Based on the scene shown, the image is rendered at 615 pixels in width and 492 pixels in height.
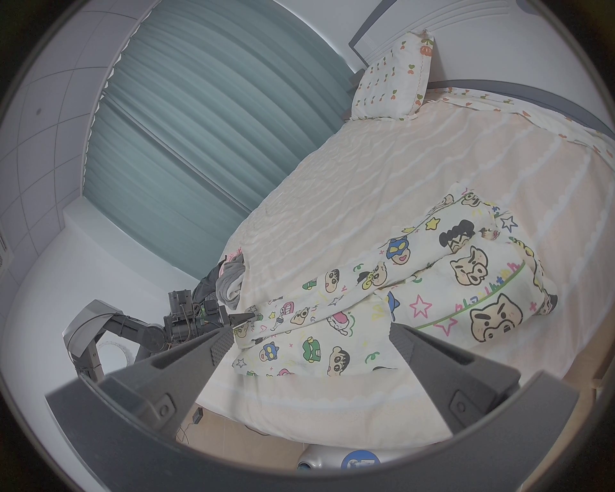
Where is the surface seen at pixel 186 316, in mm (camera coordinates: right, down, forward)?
(-267, 155, 302)

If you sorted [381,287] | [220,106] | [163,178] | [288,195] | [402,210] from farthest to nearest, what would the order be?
1. [163,178]
2. [220,106]
3. [288,195]
4. [402,210]
5. [381,287]

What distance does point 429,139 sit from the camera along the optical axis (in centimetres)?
32.4

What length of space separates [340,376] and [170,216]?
2.333 metres

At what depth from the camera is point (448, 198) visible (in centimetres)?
19.7

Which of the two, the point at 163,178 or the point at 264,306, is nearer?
the point at 264,306

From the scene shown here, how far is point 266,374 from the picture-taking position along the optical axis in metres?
0.287

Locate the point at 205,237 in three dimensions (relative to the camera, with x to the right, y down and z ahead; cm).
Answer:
(-129.1, -11.7, 190.4)

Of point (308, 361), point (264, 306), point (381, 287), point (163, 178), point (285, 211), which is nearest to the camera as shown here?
point (381, 287)

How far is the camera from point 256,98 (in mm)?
1085

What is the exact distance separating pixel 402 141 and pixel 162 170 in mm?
2117

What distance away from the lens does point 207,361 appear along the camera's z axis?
0.061 meters

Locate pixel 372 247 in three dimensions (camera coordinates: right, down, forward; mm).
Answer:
(123, 1, 300)

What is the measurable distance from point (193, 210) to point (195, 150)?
0.675 meters

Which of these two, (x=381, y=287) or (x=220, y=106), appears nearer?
(x=381, y=287)

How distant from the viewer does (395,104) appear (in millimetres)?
465

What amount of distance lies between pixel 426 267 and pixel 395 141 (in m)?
0.448

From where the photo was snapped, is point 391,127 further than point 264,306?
Yes

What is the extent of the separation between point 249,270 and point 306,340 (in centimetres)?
46.4

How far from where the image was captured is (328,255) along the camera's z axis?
1.241 feet

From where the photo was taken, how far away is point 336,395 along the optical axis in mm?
185

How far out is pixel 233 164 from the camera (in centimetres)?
143.7

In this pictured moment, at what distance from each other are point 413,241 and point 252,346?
1.287 ft
